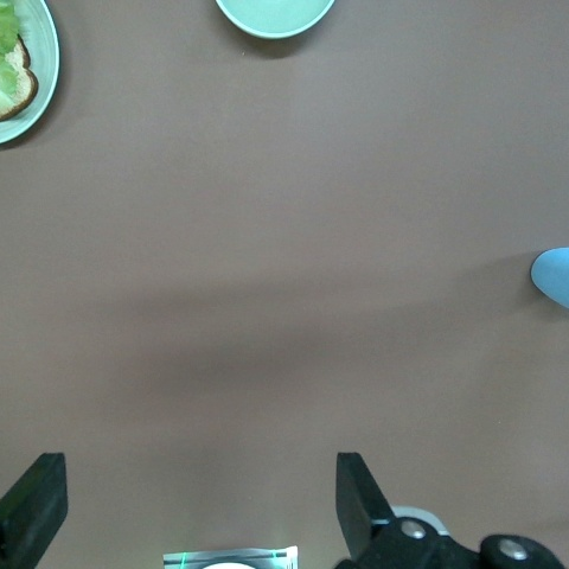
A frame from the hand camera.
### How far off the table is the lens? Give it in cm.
55.0 cm.

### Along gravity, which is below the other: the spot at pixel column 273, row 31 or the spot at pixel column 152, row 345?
The spot at pixel column 152, row 345.

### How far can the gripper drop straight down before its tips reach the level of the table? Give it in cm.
40.6 cm.

